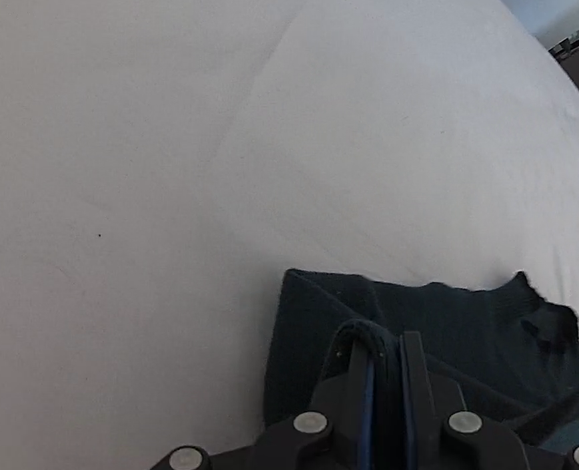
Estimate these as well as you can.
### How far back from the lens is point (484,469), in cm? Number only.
5.8

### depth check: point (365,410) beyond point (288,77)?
no

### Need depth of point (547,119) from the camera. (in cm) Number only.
60.4

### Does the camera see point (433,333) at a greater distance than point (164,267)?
yes

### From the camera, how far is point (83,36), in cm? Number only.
18.9

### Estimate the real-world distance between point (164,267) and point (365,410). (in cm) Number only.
11.2

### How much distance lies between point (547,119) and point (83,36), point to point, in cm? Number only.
71.8

